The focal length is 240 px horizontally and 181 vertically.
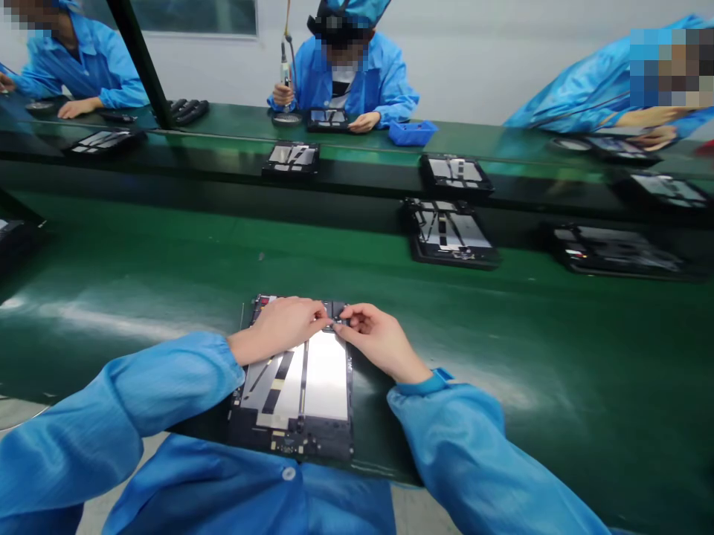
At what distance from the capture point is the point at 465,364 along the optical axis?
431 mm

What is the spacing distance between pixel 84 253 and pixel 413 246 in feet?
2.25

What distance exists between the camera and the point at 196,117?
769mm

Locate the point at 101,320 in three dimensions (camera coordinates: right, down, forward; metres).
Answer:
(-0.408, 0.119, 0.275)

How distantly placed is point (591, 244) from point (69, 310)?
3.426 feet

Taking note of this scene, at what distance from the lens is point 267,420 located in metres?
0.27

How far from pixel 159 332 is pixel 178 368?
152 millimetres

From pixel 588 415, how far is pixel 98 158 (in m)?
1.24

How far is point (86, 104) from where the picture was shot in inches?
23.35

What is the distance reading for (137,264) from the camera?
35.3cm

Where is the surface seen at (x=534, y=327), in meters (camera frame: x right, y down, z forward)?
(0.274, 0.130, 0.518)

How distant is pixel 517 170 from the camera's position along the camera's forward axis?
1.41 meters

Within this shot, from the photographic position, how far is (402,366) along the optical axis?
32.1 cm

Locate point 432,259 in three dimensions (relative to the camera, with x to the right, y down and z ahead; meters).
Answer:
(0.133, -0.022, 0.539)

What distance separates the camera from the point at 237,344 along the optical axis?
25.7 cm

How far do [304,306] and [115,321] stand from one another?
32.1cm

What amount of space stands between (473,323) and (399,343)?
0.19m

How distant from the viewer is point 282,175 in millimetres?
645
